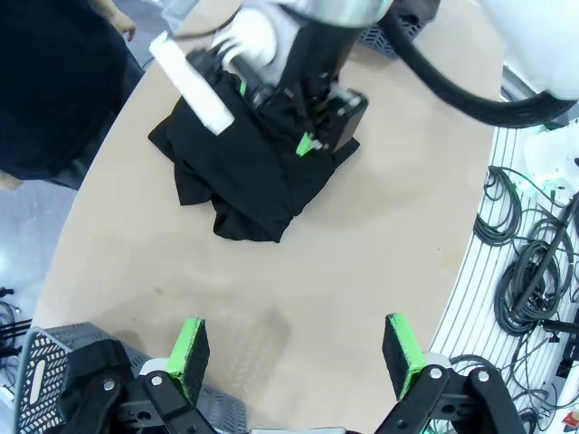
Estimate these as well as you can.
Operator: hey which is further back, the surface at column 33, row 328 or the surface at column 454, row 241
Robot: The surface at column 454, row 241.
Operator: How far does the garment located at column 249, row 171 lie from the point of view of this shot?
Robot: 0.418 metres.
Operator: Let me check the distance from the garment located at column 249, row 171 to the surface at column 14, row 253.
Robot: 1.540 metres.
